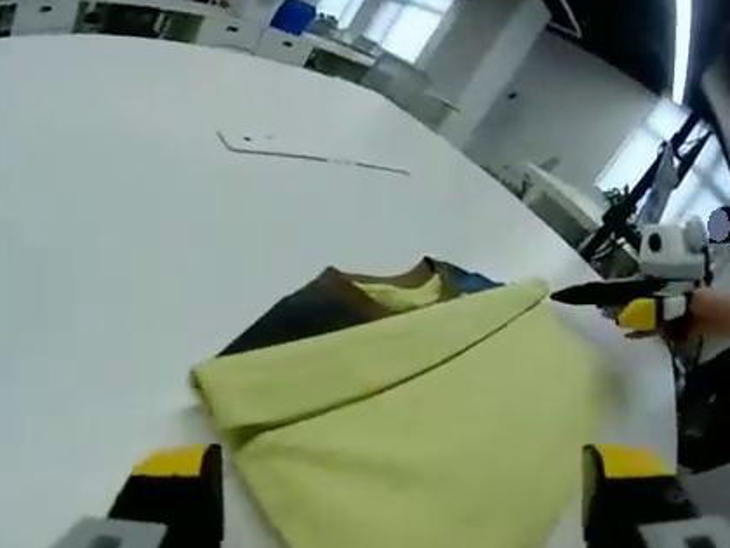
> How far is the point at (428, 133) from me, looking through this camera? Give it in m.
0.962
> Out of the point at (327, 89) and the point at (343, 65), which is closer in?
point at (327, 89)
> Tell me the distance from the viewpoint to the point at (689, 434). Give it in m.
0.627
